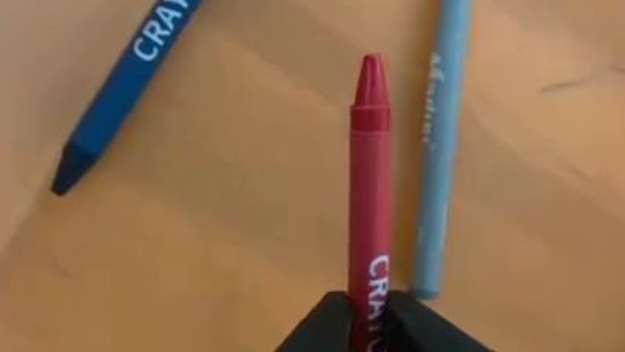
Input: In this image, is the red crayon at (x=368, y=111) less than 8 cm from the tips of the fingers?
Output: yes
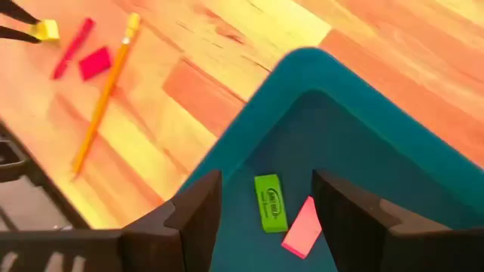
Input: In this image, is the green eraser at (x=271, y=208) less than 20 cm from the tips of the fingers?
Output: yes
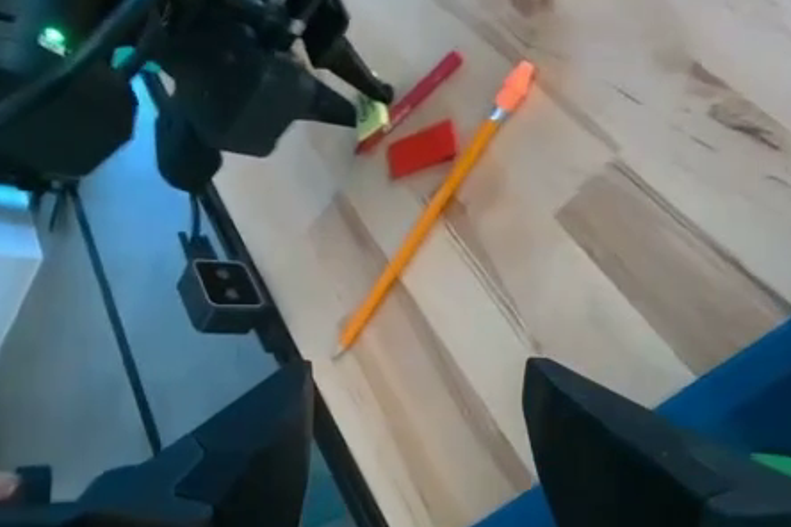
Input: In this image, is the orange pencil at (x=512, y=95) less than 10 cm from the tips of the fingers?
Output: no
